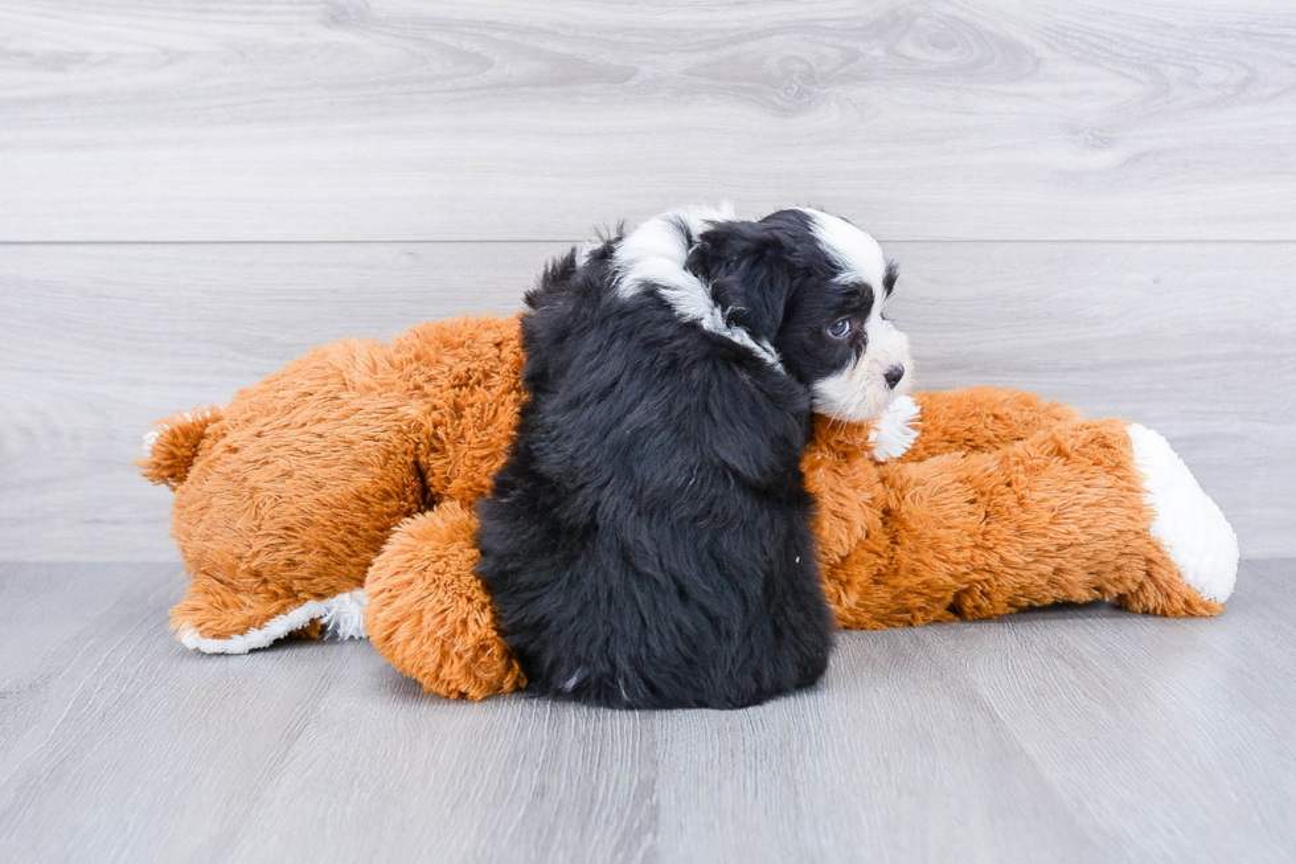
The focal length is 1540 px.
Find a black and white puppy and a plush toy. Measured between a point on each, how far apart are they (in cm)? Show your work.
Black and white puppy: at (684, 455), depth ≈ 70.8 cm
Plush toy: at (441, 429), depth ≈ 80.1 cm
Gap across the image ≈ 12.5 cm
Depth gap = 80.1 − 70.8 = 9.3 cm
Straight-line distance = √(gap across the image² + depth gap²) = √(12.5² + 9.3²) = 15.6 cm
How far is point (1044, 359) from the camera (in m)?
0.967
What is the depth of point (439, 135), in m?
0.930
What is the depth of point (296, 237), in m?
0.944
